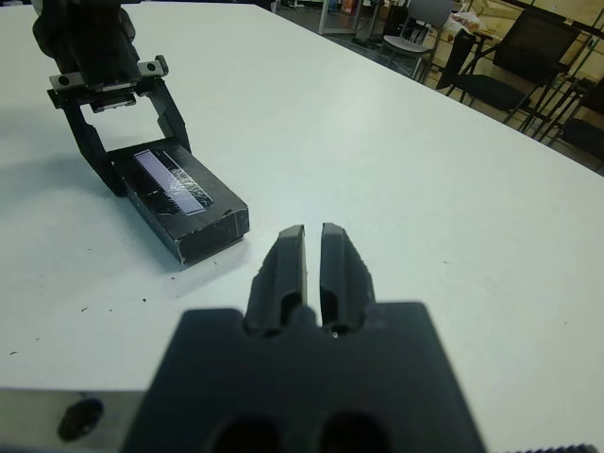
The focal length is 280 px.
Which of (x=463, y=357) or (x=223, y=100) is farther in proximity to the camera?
(x=223, y=100)

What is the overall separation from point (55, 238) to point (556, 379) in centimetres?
33.9

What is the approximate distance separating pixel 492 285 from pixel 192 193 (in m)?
0.235

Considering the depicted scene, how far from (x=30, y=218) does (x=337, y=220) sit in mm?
222

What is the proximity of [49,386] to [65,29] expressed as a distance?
21.9 centimetres

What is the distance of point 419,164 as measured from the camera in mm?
318

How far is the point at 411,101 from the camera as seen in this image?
1.420 ft

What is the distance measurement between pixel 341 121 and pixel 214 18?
1.407 feet

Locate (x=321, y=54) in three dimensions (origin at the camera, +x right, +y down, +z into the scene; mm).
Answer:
(18, -343, 511)

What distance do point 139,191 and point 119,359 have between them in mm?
108

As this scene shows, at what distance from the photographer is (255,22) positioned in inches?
22.86

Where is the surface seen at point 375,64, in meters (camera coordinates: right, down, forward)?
(0.118, -0.331, 0.521)

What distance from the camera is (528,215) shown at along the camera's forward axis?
286mm

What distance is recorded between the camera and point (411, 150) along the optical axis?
335 millimetres

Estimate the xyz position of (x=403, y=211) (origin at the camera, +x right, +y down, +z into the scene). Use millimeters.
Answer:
(85, -28, 259)

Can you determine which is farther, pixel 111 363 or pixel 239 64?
pixel 239 64

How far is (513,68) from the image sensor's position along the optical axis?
1881mm

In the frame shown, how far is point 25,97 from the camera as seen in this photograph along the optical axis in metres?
0.286

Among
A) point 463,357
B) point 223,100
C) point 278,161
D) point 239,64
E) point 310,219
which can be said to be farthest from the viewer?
point 239,64

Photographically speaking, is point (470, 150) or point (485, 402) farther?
point (470, 150)

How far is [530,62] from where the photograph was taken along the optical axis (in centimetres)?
180.8

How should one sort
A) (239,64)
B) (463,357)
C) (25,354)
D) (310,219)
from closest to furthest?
(25,354) → (463,357) → (310,219) → (239,64)

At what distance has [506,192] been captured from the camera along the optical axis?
306 mm
